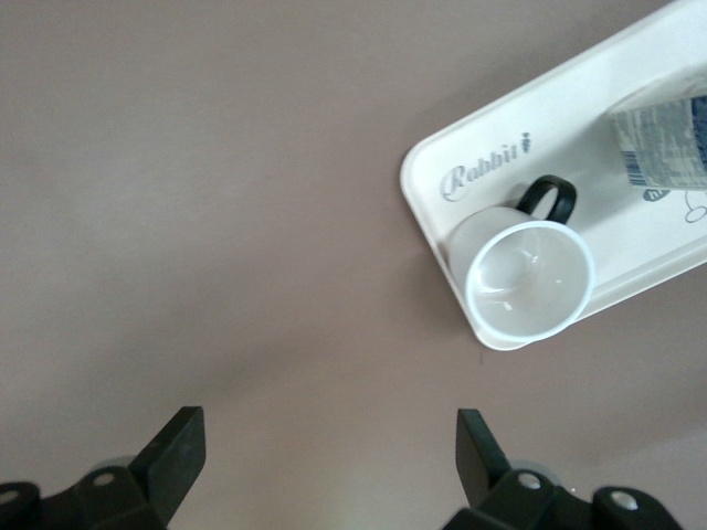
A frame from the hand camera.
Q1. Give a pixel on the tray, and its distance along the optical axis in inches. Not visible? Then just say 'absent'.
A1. (425, 166), 14.6 in

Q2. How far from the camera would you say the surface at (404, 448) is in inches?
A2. 18.4 in.

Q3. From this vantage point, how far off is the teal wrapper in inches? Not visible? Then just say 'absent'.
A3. absent

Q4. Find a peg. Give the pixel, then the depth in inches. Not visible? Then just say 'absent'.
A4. absent

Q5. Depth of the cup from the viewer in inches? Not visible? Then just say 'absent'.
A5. 15.9 in.

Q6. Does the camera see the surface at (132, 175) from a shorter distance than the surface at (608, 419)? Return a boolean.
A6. True

